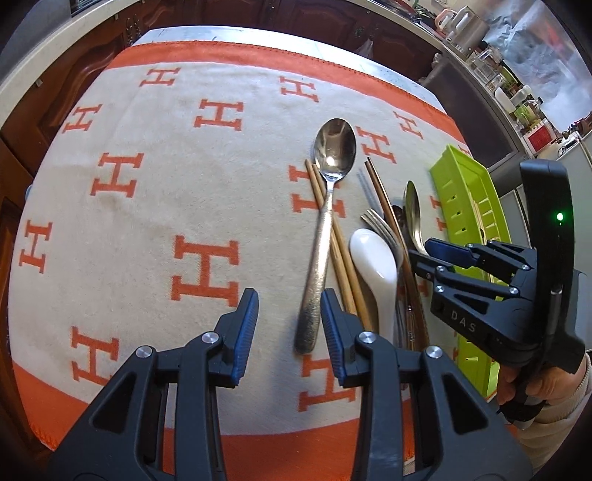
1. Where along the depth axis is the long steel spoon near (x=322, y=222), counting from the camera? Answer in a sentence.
Seen from the camera, the long steel spoon near (x=322, y=222) lies at a depth of 17.7 centimetres.
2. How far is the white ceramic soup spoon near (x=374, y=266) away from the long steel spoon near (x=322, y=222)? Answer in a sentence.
The vector from the white ceramic soup spoon near (x=374, y=266) to the long steel spoon near (x=322, y=222) has a length of 5.3 centimetres.
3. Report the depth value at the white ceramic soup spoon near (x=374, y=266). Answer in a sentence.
The white ceramic soup spoon near (x=374, y=266) lies at roughly 16.0 centimetres from the camera.
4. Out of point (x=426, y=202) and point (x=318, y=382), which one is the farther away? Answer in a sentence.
Of point (x=426, y=202) and point (x=318, y=382), the one sitting further away is point (x=426, y=202).
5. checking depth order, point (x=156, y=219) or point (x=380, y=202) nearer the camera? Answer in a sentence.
Looking at point (x=156, y=219) and point (x=380, y=202), the camera sits closer to point (x=156, y=219).
